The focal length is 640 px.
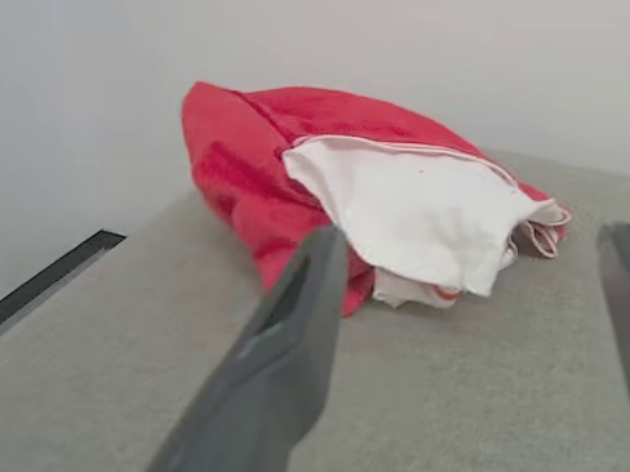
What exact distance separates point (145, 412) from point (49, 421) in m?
0.038

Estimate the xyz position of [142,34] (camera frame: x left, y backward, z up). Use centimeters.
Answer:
(19.4, -76.4, 23.2)

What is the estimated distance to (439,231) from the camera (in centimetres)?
28.0

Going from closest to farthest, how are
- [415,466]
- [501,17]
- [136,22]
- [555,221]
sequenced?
[415,466], [555,221], [501,17], [136,22]

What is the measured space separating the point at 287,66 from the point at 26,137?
1.079 ft

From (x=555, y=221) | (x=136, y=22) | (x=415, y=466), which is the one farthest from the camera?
(x=136, y=22)

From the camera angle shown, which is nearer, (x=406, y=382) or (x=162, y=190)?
(x=406, y=382)

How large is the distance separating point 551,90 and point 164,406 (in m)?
0.454

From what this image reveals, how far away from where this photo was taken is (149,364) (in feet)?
1.049

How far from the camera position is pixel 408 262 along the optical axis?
285 millimetres

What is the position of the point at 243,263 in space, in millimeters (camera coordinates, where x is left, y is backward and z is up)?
(38, -376, -14)

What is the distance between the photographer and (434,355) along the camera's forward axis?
0.300 meters

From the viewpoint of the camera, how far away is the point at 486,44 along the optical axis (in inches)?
23.00

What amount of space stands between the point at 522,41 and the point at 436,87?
10.2 cm

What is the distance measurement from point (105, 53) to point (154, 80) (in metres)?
0.069

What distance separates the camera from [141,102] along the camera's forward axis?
32.29 inches

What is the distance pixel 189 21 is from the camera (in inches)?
28.61

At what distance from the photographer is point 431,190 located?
0.969 feet

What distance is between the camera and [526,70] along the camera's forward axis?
57.9cm

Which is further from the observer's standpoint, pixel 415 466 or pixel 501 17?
pixel 501 17

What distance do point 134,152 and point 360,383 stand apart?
653 mm

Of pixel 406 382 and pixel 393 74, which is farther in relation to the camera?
pixel 393 74

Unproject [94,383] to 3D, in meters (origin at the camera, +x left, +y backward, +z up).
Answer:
(0.092, -0.314, -0.062)
